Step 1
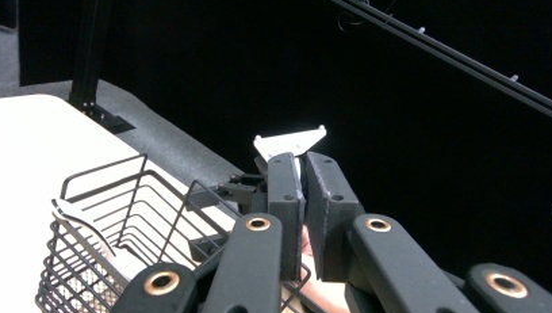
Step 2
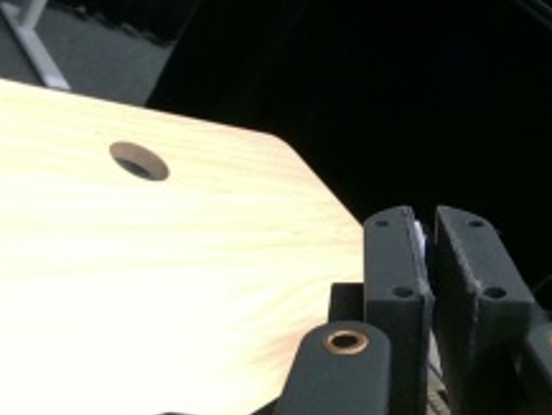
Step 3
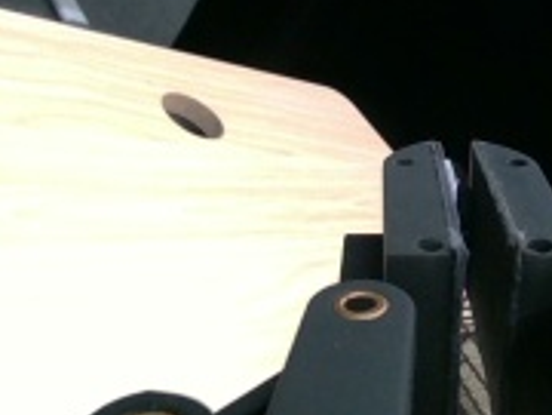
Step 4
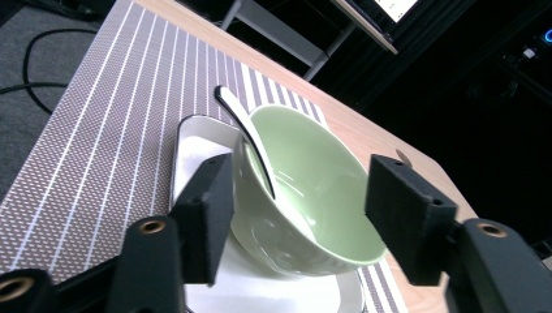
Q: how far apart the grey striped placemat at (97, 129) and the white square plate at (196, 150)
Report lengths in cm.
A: 6.8 cm.
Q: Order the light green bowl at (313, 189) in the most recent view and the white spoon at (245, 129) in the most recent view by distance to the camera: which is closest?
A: The white spoon.
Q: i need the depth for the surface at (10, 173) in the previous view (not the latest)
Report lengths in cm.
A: 35.7 cm.
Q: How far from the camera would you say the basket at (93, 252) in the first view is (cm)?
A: 16.7 cm.
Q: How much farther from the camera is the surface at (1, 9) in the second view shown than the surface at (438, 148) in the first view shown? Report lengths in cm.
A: 107.4 cm.
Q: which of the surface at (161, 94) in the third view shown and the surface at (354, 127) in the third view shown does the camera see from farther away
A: The surface at (354, 127) in the third view shown.
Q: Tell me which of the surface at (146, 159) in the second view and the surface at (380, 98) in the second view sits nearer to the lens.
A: The surface at (146, 159) in the second view.
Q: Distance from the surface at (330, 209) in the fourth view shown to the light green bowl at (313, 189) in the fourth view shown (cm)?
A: 2.2 cm.
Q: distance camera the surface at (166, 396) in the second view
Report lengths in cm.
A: 30.6 cm.
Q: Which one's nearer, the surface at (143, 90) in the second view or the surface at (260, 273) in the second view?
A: The surface at (260, 273) in the second view.
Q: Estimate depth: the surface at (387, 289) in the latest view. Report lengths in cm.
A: 26.5 cm.
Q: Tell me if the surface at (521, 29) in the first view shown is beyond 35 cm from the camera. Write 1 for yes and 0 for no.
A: 1
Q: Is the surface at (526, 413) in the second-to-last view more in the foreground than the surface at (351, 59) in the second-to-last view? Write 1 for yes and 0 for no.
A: 1
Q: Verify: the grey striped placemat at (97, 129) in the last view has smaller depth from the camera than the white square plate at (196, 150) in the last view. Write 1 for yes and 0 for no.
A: 1
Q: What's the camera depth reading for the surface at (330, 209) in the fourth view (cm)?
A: 23.3 cm.
